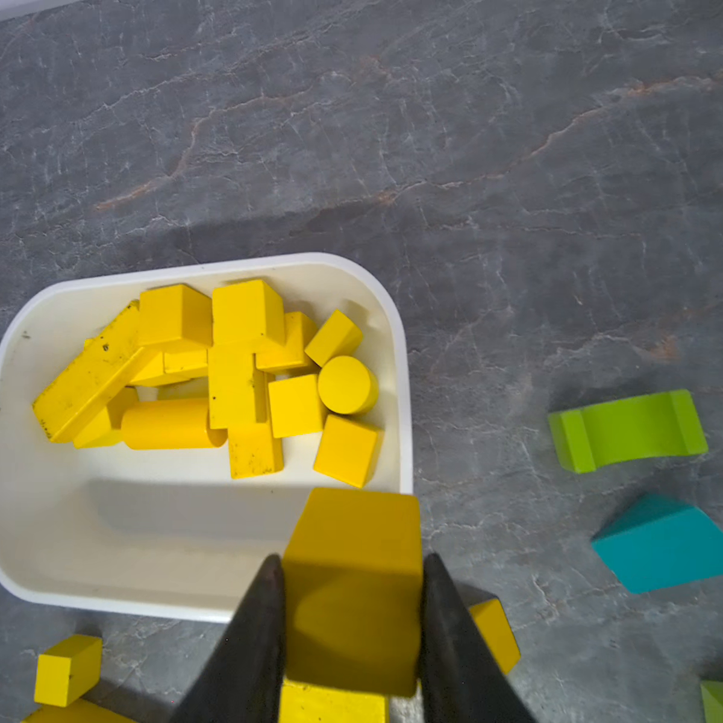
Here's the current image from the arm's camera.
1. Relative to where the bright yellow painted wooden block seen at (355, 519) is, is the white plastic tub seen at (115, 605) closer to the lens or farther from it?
farther
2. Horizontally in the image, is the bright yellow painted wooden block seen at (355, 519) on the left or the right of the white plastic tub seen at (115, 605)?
right
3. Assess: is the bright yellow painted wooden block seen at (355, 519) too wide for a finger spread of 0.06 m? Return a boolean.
false
